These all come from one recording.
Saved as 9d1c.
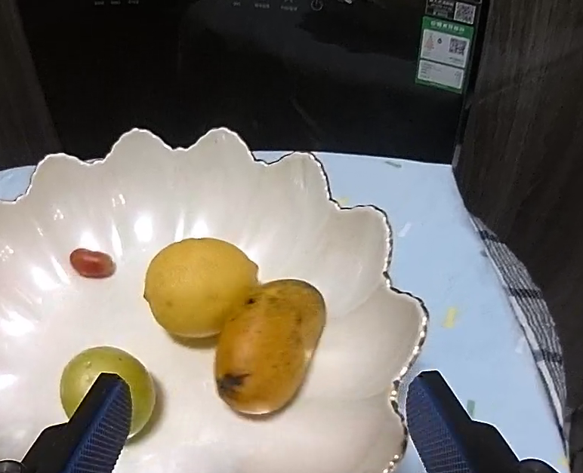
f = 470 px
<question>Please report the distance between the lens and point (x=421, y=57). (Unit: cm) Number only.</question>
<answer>37.9</answer>
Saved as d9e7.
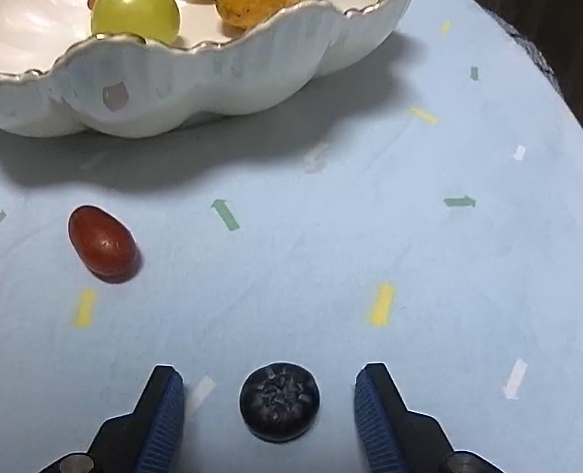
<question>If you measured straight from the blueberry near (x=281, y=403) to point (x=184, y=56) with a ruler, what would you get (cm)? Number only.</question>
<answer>10.5</answer>
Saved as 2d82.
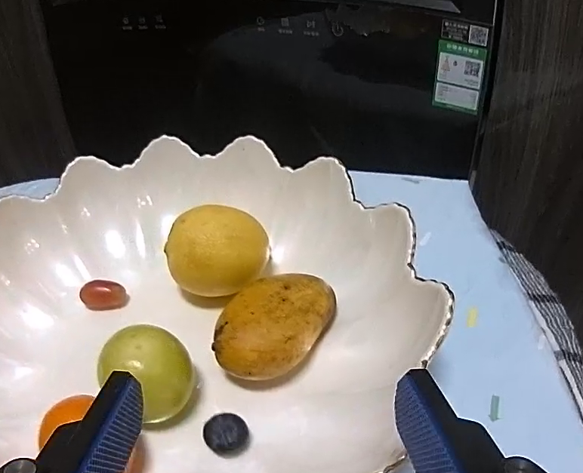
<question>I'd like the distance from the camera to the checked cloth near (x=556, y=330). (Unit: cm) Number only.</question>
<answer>25.8</answer>
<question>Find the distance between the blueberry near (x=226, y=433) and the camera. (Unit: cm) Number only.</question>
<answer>20.0</answer>
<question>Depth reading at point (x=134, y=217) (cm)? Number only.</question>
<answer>30.7</answer>
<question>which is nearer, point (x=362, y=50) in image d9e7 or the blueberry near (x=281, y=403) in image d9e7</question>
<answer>blueberry near (x=281, y=403) in image d9e7</answer>
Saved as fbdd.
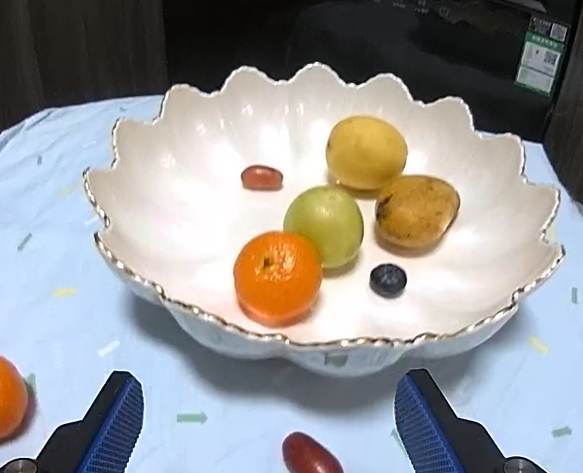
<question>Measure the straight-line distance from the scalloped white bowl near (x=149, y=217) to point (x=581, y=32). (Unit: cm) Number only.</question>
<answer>46.1</answer>
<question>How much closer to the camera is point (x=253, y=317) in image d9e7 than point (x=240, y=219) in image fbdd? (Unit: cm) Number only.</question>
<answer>17.4</answer>
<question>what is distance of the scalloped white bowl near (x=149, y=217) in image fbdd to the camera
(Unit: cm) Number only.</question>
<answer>27.8</answer>
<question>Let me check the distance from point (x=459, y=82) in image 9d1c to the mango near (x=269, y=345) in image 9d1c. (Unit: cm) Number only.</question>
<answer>29.5</answer>
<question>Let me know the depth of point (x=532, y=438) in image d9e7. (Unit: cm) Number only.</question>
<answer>11.5</answer>
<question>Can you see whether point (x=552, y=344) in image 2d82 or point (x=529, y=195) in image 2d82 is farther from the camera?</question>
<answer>point (x=529, y=195) in image 2d82</answer>
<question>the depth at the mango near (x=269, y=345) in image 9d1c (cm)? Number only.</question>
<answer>21.3</answer>
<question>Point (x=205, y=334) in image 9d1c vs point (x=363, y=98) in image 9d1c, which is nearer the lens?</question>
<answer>point (x=205, y=334) in image 9d1c</answer>
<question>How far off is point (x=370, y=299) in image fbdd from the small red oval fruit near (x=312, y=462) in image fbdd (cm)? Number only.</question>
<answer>10.9</answer>
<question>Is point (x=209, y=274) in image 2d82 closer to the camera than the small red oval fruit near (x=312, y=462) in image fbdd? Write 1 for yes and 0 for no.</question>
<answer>0</answer>
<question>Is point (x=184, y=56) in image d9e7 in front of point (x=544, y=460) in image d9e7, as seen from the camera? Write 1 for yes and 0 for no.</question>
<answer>0</answer>
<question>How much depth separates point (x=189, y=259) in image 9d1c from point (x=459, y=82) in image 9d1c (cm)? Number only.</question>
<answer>14.6</answer>
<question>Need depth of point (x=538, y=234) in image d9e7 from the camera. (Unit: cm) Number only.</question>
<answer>16.4</answer>
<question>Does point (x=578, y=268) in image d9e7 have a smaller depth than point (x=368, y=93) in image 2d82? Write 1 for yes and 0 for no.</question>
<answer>1</answer>
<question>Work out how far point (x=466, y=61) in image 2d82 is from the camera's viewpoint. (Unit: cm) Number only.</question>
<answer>37.3</answer>
